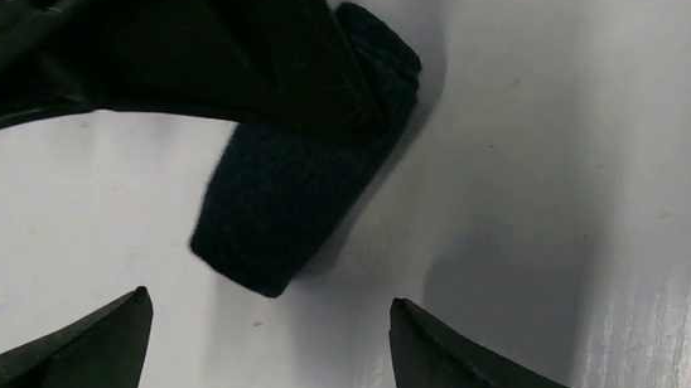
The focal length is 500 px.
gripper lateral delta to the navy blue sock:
0.3cm to the right
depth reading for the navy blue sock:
15.3cm
